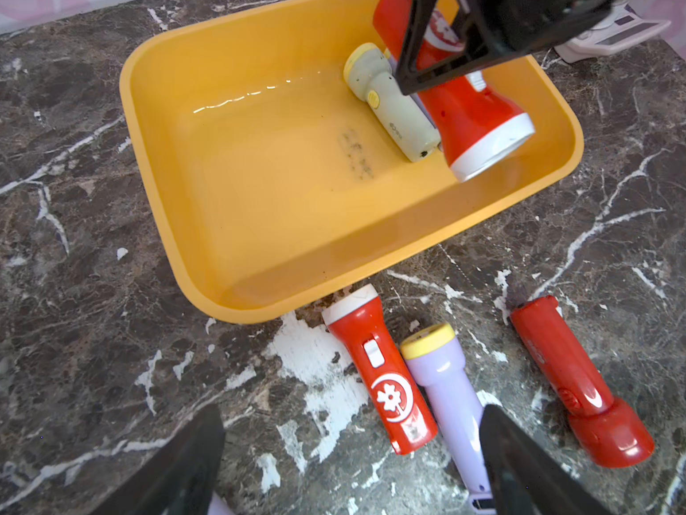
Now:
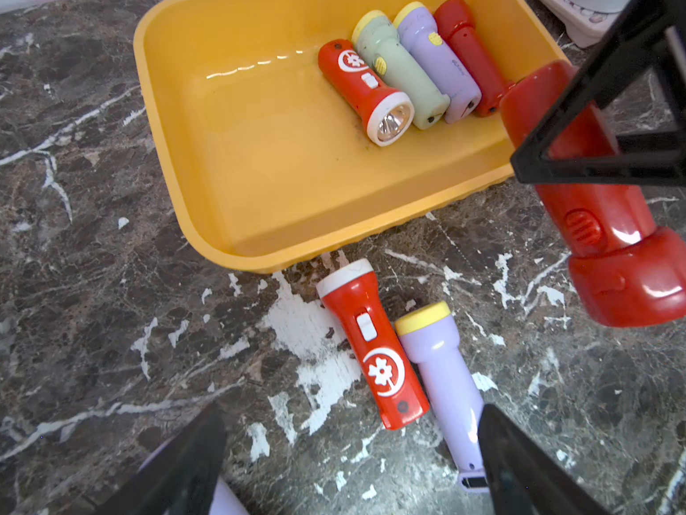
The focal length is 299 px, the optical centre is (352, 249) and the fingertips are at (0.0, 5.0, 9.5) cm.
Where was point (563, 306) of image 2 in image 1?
[562, 319]
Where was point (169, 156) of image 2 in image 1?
[159, 199]
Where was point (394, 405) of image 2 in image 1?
[403, 430]
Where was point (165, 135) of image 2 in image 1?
[154, 175]
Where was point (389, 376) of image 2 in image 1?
[398, 402]
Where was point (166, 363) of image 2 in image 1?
[172, 397]
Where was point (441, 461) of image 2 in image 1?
[450, 481]
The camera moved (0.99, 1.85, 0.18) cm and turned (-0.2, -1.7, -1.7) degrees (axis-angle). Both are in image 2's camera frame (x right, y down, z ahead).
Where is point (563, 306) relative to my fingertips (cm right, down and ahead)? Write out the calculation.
Match in image 1: (562, 319)
Lens distortion: small
Corrected for the turn = (562, 319) rotated by (0.2, 1.7, 1.7) degrees = (573, 326)
Disparity in y = 326 - 306 = 20 px
Pixels from centre = 326 - 249 = 77 px
Depth = (focal length * move down - pixels from centre * move ahead) / disparity = (299 * 1.85 - 77 * 0.18) / 20 = (553.15 - 13.86) / 20 = 539.29 / 20 = 27.0 cm
Right of the camera ~ 19.2 cm
Down from the camera ~ 4.8 cm
From the fingertips = (right, down, depth) - fingertips = (19.2, 4.8, 27.0) - (0.0, 5.0, 9.5) = (19.2, -0.2, 17.5) cm
Is that point where the fingertips would close? no
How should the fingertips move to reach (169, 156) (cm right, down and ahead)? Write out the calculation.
Match in image 1: (159, 199)
Lens distortion: small, but non-square pixels can throw off triangulation
Depth ~ 21.0 cm
Right of the camera ~ -12.9 cm
Down from the camera ~ -6.1 cm
From the fingertips = (right, down, depth) - fingertips = (-12.9, -6.1, 21.0) - (0.0, 5.0, 9.5) = (-12.9, -11.1, 11.5) cm
Is that point where the fingertips would close? no
